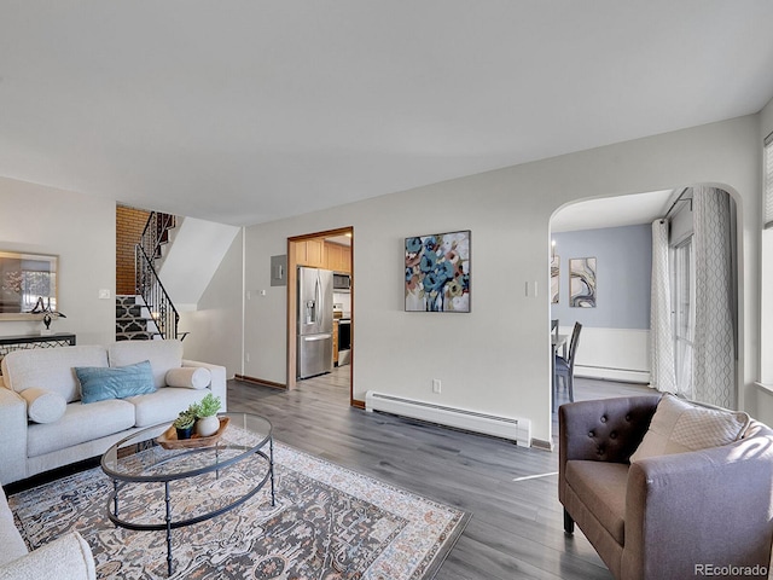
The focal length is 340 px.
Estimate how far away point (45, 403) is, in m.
2.320
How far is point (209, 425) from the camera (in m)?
2.078
